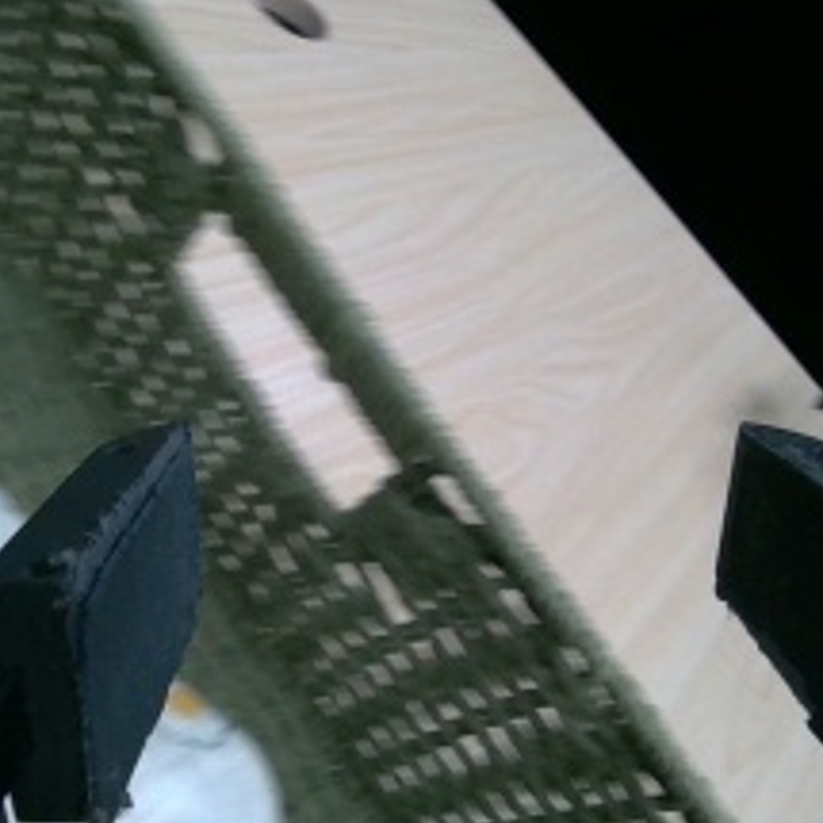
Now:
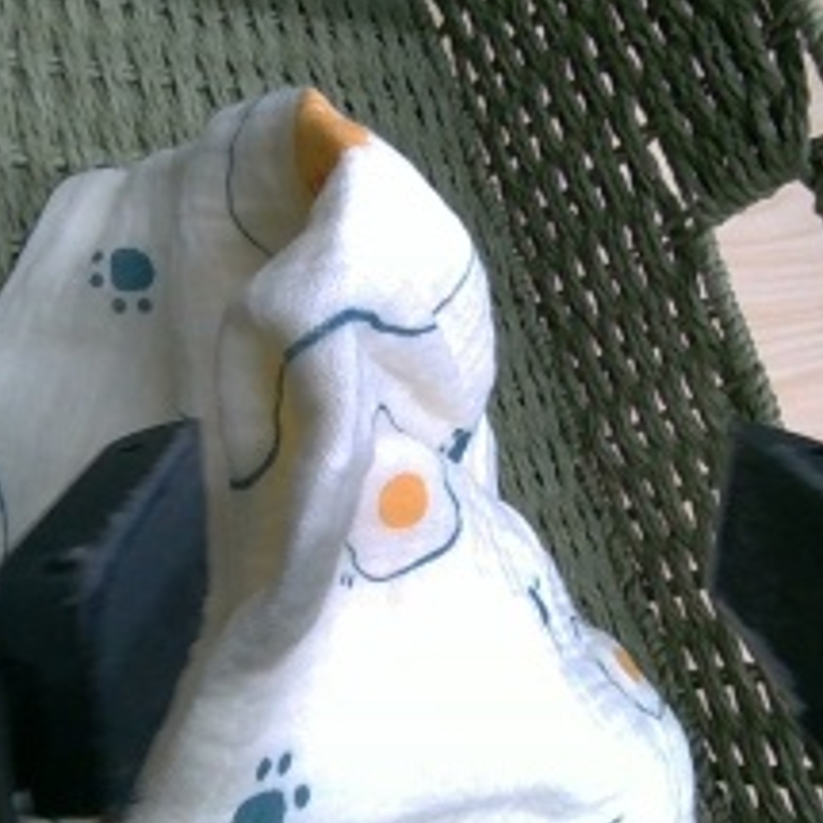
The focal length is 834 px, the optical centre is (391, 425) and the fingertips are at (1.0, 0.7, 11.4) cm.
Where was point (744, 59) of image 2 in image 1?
[140, 105]
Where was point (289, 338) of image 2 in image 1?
out of view
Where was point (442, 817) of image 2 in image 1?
out of view
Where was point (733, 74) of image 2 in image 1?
[141, 121]
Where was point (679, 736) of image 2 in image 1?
[245, 757]
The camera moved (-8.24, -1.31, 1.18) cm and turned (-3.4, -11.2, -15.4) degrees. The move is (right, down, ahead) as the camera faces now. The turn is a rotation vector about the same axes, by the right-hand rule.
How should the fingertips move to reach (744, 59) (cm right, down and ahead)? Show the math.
In image 1: (140, 105)
Lens distortion: small
Without the rotation = (140, 105) rotated by (3.4, 11.2, 15.4) degrees = (403, 23)
Disparity in x = 403 - 744 = -341 px
Pixels from centre = 403 - 391 = 12 px
Depth = (focal length * move right - pixels from centre * move ahead) / disparity = (834 * (-8.24) - 12 * 1.18) / (-341) = (-6872.16 - 14.16) / (-341) = -6886.32 / (-341) = 20.2 cm
Right of the camera = (x - centre x) * depth / focal length = (744 - 391) * 20.2 / 834 = 8.5 cm
Down from the camera = (y - centre y) * depth / focal length = (59 - 425) * 20.2 / 834 = -8.9 cm
From the fingertips = (right, down, depth) - fingertips = (8.5, -8.9, 20.2) - (1.0, 0.7, 11.4) = (7.5, -9.6, 8.8) cm
Between the fingers? no
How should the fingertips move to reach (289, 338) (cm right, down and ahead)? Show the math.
In image 1: out of view, so can't triangulate
Depth by eye: about 12.0 cm
Right of the camera = (x - centre x) * depth / focal length = (289 - 391) * 12.0 / 834 = -1.5 cm
Down from the camera = (y - centre y) * depth / focal length = (338 - 425) * 12.0 / 834 = -1.3 cm
From the fingertips = (right, down, depth) - fingertips = (-1.5, -1.3, 12.0) - (1.0, 0.7, 11.4) = (-2.5, -2.0, 0.6) cm
Between the fingers? maybe
